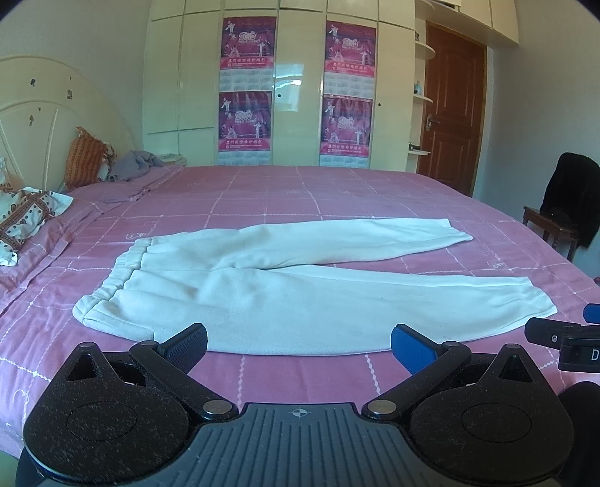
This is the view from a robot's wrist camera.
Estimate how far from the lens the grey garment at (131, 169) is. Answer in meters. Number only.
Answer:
1.12
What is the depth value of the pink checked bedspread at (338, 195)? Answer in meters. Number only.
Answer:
0.95
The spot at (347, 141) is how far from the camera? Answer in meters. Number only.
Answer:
1.95
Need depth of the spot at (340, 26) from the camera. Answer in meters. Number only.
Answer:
1.50
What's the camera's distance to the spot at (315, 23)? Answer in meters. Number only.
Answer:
1.48
